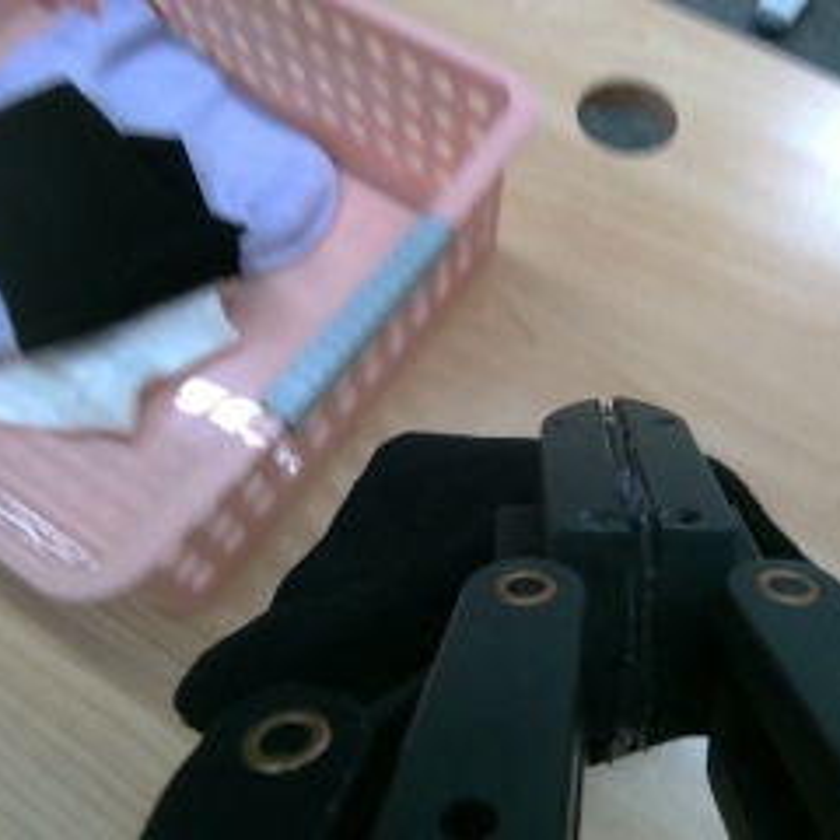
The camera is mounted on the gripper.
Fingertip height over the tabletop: 6.6 inches
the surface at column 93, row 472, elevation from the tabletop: 0.0 inches
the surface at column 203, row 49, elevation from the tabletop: 0.9 inches
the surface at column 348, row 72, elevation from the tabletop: 2.0 inches
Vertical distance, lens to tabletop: 10.7 inches
